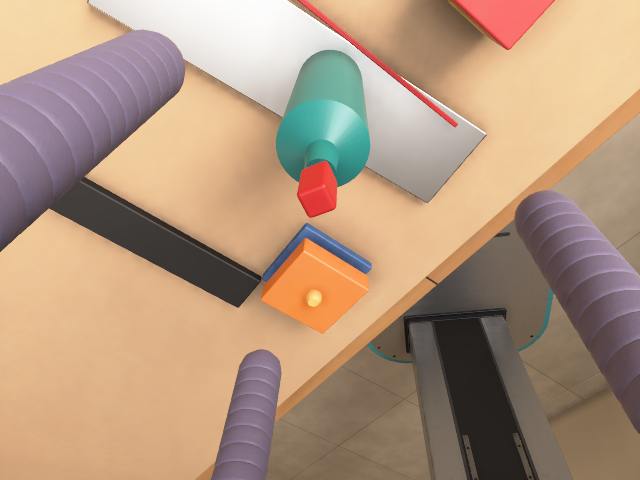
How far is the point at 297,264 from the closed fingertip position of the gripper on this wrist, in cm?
26.4

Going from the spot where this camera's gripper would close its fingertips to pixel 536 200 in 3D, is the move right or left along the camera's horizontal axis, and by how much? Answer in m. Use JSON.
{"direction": "right", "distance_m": 0.060}

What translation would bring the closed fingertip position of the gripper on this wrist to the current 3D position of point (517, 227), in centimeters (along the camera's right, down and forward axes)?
(5.7, 0.0, -1.6)

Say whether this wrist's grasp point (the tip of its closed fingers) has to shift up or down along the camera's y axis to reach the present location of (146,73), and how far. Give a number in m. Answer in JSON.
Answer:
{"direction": "up", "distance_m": 0.030}

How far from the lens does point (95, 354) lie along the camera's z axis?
21.93 inches

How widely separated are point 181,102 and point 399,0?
19.2cm

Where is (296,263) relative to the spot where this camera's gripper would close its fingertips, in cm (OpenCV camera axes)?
(-2.2, 2.6, 26.1)

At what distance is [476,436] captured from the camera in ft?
2.85

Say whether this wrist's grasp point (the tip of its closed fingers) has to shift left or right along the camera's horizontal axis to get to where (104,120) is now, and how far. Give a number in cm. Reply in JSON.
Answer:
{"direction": "left", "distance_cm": 3.6}

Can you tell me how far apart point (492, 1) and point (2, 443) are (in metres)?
0.88

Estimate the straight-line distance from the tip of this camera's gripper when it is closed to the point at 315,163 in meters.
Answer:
0.07

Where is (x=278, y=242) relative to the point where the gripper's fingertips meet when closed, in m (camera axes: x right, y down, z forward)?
(-0.043, 0.006, 0.303)

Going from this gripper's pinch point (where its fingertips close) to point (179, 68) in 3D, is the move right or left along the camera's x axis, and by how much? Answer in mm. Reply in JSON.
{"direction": "left", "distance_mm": 34}

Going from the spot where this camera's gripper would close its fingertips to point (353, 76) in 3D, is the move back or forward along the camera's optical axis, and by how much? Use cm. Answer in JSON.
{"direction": "forward", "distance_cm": 14.7}

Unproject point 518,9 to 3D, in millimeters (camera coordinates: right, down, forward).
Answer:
(123, -142, 266)

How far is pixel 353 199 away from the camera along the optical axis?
16.19 inches

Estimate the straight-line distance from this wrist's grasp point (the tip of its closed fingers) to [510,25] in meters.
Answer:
0.22

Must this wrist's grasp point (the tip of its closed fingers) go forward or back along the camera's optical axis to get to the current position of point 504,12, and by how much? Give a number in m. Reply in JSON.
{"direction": "forward", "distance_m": 0.127}

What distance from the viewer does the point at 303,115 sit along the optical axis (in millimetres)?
225

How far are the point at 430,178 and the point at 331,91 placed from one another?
0.18m
